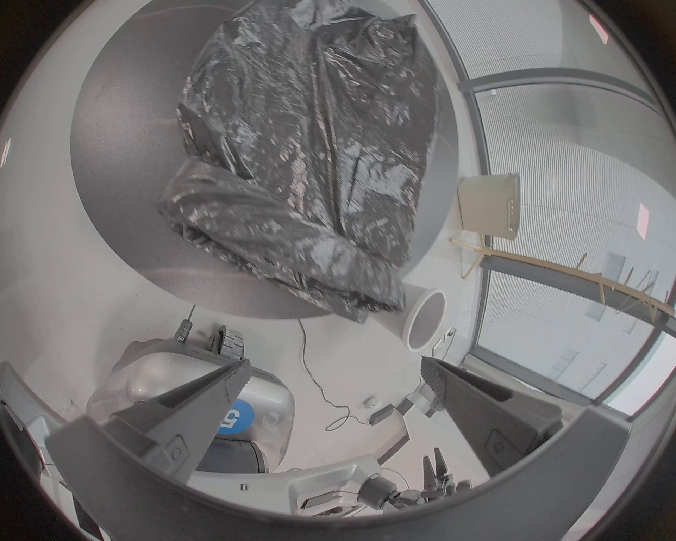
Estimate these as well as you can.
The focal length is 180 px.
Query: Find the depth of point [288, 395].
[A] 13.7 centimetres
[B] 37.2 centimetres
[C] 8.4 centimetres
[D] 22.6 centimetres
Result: B
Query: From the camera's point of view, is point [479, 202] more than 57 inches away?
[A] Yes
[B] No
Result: B
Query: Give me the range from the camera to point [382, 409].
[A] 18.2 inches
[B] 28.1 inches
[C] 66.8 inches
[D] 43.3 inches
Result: D
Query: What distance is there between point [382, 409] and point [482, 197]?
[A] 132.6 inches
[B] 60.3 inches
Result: B
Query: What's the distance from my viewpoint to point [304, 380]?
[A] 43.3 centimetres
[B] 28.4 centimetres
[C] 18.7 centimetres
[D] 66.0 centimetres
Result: D
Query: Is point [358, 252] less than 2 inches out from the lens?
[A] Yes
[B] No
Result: B
